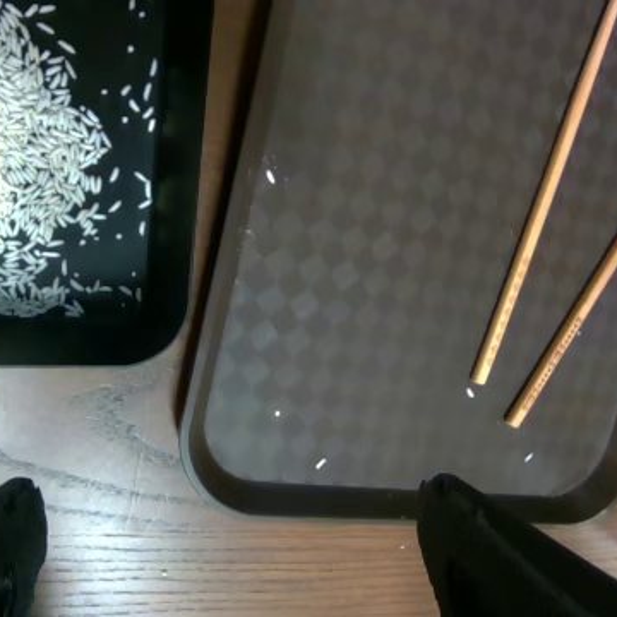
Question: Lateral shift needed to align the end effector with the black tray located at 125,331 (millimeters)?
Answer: Around 42 millimeters to the left.

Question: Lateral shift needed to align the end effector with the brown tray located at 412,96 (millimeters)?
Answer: Around 86 millimeters to the right.

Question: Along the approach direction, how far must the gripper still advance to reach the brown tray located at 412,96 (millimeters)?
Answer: That'd be 205 millimeters.

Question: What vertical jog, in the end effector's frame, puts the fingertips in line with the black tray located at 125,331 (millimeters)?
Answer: Move 39 millimeters down.

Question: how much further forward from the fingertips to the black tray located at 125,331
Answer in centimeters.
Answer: Still 13.5 centimeters.

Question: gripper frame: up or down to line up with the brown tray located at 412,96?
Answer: Go up.

